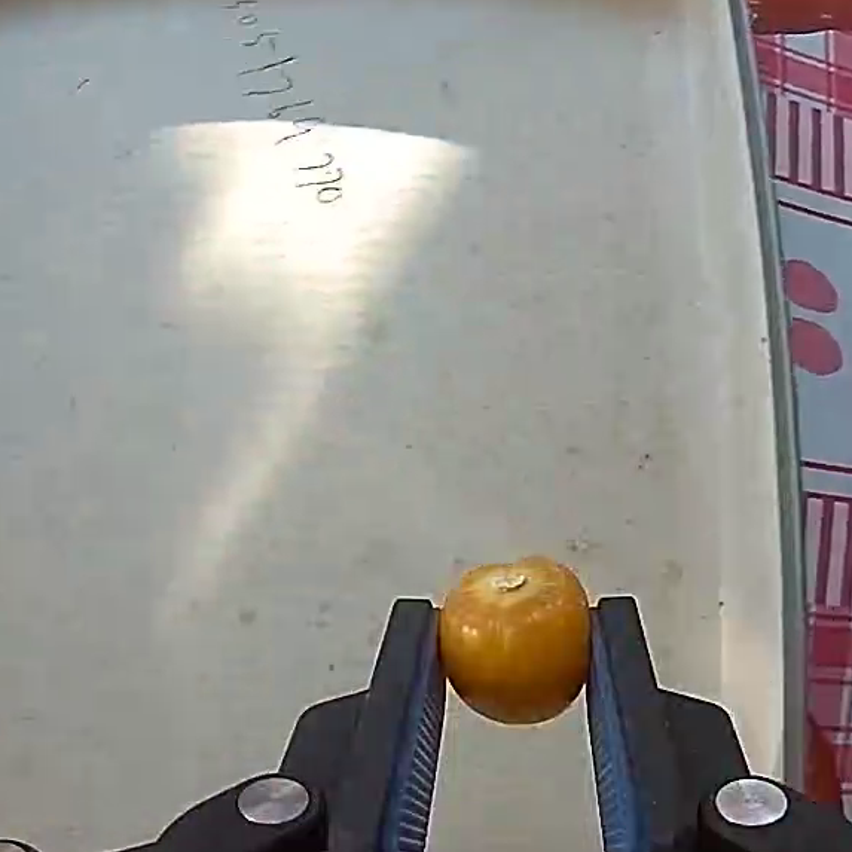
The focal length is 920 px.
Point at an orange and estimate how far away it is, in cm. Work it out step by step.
Position in the image: (510, 619)
Edges: (513, 562), (513, 723)
Apparent size = 723 − 562 = 161 px
True size ≈ 2.1 cm
Distance = focal length × true size ÷ apparent size = 920 × 2.1 ÷ 161 = 12.0 cm
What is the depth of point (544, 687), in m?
0.11
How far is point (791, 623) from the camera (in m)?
0.16
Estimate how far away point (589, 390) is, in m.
0.19
